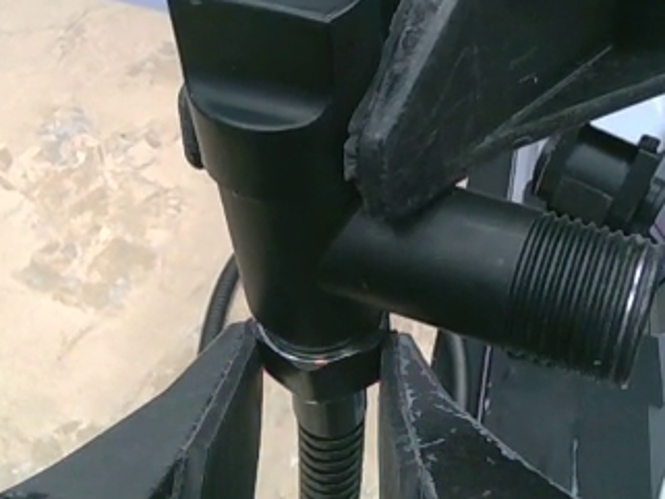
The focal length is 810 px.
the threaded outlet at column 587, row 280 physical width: 1.6 cm
